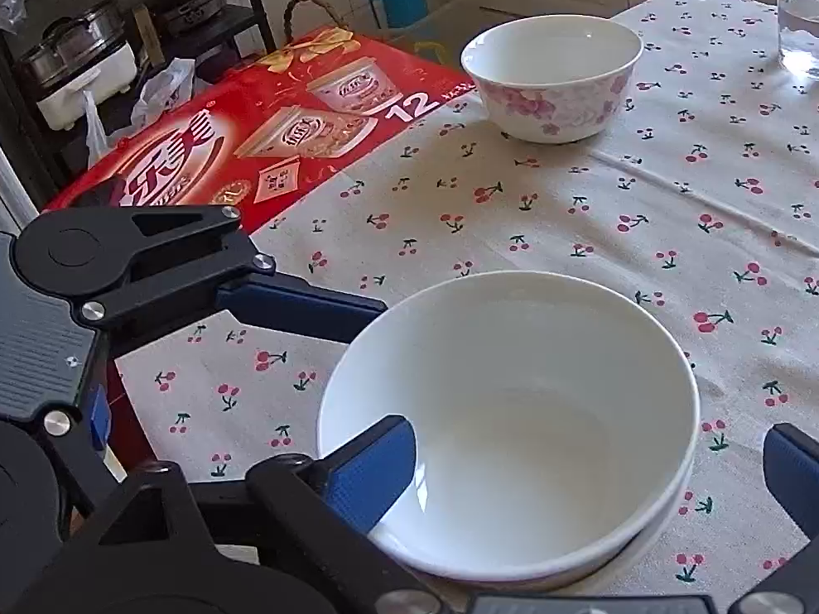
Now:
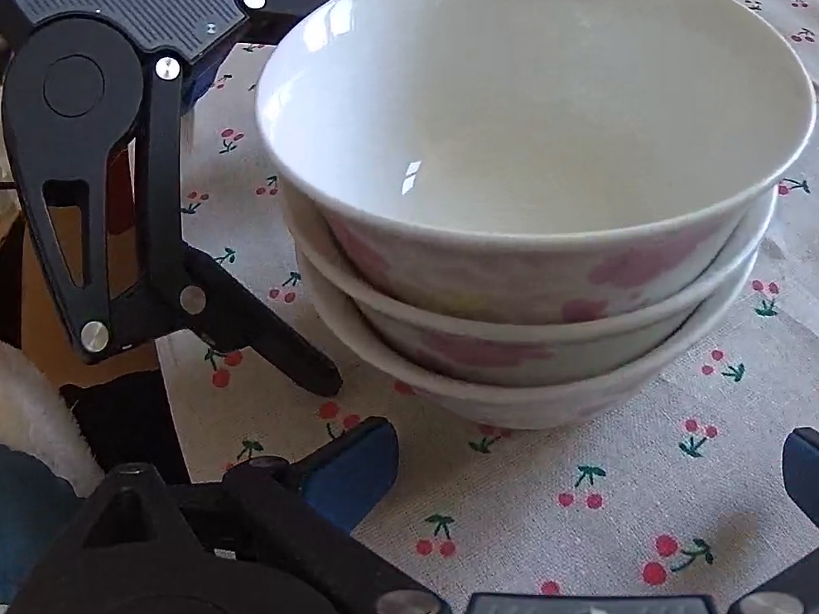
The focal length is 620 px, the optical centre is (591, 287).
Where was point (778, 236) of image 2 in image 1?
[714, 374]
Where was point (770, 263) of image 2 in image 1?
[713, 402]
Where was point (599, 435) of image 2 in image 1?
[613, 587]
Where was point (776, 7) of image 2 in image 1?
[666, 129]
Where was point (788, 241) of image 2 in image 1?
[724, 376]
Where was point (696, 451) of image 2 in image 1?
[690, 578]
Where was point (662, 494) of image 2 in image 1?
out of view
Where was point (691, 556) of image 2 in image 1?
out of view
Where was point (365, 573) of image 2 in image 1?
on the gripper
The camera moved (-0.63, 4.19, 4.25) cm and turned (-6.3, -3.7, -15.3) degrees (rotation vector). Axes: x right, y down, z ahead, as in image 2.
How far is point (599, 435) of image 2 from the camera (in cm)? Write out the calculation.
In image 1: (613, 587)
Lens distortion: too large to triangulate
Depth by eye ≈ 16.4 cm
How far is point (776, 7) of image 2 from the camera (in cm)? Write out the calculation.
In image 1: (666, 129)
Lens distortion: too large to triangulate
Depth by eye ≈ 32.6 cm
